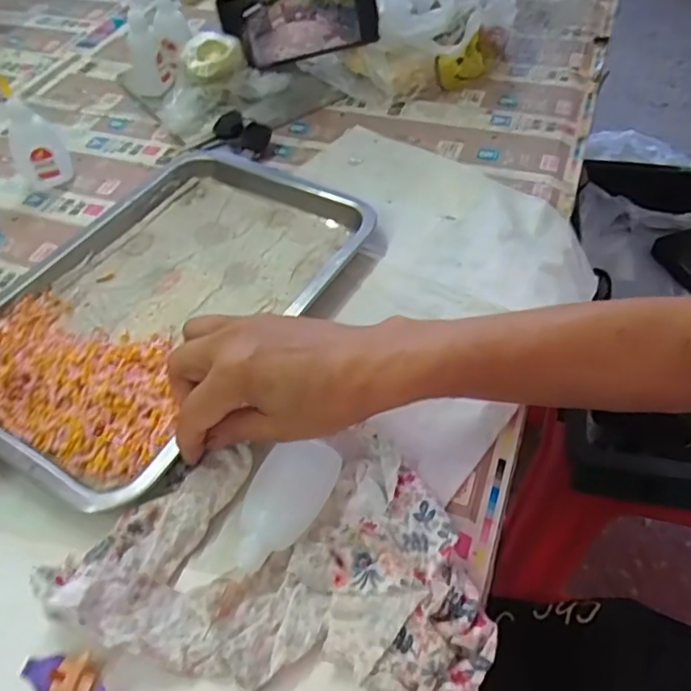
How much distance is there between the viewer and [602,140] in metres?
1.628

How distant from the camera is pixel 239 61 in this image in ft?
2.005

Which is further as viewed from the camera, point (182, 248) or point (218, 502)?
point (182, 248)

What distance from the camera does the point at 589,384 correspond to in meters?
0.352

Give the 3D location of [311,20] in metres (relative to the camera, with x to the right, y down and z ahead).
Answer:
(-0.035, -0.339, 0.642)

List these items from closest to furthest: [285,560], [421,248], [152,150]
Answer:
[285,560] → [421,248] → [152,150]

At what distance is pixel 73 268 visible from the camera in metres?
0.493

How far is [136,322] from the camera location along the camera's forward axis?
465 millimetres

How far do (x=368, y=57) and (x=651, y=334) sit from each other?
43.8 centimetres

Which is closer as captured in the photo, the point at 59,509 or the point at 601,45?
the point at 59,509

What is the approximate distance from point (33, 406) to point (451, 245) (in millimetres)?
321

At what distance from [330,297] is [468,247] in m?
0.118

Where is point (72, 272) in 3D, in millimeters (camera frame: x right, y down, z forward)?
(-216, -58, 492)

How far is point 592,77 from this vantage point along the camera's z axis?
0.639 meters

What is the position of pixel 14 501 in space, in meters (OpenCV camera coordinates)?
(-0.199, 0.094, 0.374)

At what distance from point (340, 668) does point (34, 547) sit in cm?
18.8

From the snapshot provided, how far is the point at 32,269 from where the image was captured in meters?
0.515

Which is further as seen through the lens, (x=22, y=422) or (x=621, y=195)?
(x=621, y=195)

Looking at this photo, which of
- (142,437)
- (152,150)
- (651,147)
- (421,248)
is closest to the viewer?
(142,437)

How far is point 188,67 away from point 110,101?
0.117m

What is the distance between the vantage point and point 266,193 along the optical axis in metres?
0.540

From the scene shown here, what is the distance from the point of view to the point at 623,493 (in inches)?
22.09

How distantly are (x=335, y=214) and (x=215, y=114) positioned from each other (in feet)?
0.672
